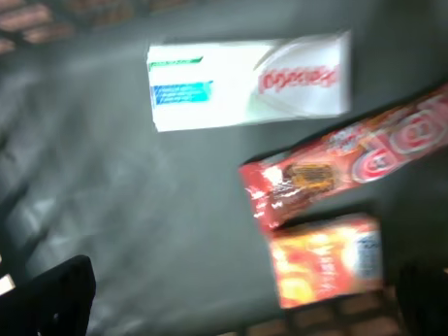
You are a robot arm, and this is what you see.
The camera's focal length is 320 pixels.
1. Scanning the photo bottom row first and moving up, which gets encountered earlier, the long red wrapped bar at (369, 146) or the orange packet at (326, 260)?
the orange packet
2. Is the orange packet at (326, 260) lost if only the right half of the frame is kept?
no
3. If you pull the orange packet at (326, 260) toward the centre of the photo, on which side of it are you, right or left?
left
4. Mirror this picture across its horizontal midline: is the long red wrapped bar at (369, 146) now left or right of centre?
right
